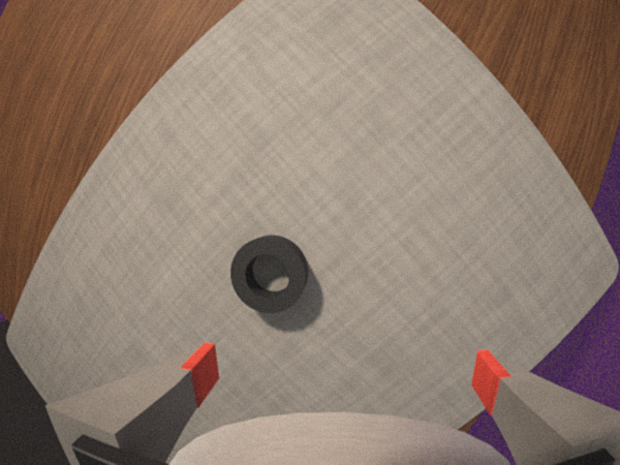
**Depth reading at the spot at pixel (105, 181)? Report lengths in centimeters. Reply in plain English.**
Its depth is about 26.6 centimeters.

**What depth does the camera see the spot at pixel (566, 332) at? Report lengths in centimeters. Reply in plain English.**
The depth is 22.6 centimeters.

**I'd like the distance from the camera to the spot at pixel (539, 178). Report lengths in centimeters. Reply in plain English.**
About 21.8 centimeters.

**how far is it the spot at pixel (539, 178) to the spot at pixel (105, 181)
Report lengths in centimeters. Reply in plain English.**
~37.3 centimeters

